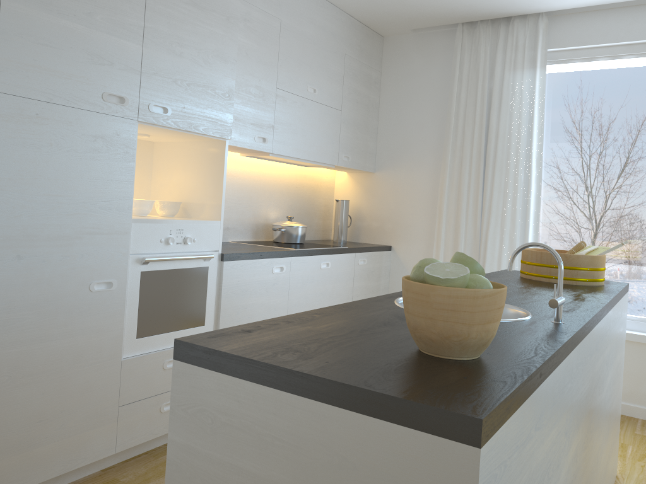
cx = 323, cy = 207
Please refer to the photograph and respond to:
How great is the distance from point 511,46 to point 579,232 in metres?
1.42

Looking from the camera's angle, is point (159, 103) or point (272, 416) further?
point (159, 103)

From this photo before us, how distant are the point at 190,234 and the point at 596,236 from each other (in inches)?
110

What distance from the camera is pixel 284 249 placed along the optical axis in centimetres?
350

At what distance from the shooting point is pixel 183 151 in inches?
122

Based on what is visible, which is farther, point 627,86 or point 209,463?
point 627,86

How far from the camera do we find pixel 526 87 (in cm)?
402

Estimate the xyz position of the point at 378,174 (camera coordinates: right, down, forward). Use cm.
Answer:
(47, -27, 470)

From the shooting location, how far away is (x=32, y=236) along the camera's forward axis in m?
2.06

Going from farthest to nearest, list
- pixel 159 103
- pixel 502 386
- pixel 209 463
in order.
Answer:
pixel 159 103 > pixel 209 463 > pixel 502 386

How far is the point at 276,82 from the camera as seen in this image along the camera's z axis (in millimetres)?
3543

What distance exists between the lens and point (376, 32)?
4.61 metres

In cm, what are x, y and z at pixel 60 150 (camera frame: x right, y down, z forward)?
(-100, -21, 214)

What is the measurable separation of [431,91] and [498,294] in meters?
3.64

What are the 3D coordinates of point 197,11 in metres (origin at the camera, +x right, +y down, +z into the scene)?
(-0.60, -0.94, 2.69)

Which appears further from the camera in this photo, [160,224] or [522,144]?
[522,144]

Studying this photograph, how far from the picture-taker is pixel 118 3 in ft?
7.60

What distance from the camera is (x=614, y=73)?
3844mm

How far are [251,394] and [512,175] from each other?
343 cm

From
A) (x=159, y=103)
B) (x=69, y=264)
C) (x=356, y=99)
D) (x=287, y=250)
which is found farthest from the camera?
(x=356, y=99)

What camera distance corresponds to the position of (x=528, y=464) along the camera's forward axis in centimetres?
101

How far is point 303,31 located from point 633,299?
2848 millimetres

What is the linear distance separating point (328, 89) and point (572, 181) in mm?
1861
